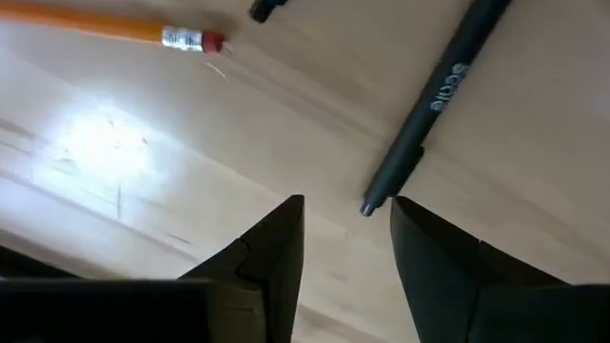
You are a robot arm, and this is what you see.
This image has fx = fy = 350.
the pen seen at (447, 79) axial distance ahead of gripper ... 27 millimeters
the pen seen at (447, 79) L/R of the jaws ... Right
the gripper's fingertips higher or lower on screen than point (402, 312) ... Higher
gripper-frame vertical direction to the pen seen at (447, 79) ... Up
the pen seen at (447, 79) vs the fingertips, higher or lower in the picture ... Higher
